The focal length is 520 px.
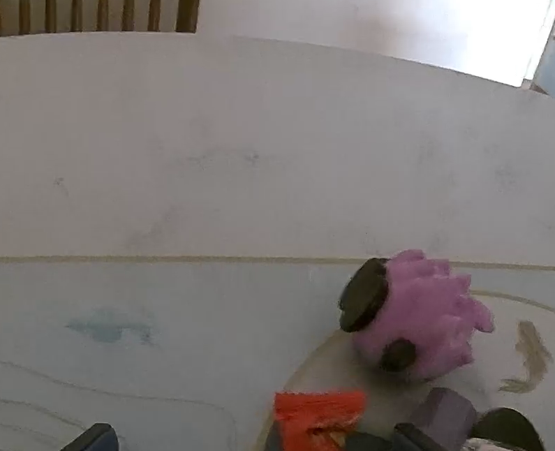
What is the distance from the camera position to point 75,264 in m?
0.224

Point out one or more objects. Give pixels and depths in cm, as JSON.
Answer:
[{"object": "blue-printed label", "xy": [504, 442], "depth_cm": 16.9}]

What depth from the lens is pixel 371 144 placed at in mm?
351

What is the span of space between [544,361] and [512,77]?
4.022 ft

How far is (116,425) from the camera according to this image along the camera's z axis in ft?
0.550

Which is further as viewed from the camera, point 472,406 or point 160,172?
point 160,172

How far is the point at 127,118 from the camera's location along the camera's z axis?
1.077 ft

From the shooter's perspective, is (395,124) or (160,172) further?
(395,124)

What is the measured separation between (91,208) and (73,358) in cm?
9.3

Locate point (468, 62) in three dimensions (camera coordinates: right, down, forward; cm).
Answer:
(47.4, -42.0, 120.9)

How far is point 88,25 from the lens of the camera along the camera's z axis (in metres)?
0.964

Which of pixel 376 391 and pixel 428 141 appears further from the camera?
pixel 428 141

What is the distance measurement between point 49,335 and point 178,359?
5.4 centimetres

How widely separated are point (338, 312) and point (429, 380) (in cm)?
5.5

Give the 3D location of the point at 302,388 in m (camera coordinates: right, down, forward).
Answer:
(0.010, 0.062, 0.192)

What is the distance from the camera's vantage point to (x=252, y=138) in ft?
1.080

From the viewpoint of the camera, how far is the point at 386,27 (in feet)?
3.703

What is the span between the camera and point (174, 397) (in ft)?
0.593
